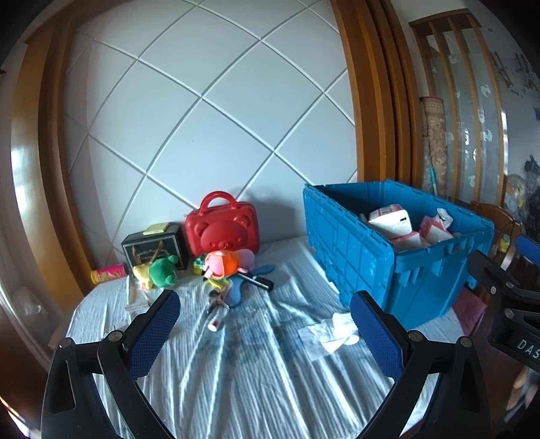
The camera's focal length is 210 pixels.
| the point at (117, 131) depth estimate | 0.68 metres |
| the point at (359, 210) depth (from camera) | 0.82 metres |
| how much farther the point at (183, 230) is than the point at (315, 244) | 0.23 metres |
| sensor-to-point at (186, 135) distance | 0.79 metres |
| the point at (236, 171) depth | 0.90 metres |
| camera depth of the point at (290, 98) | 0.82 metres |
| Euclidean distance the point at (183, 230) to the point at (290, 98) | 0.80 metres |
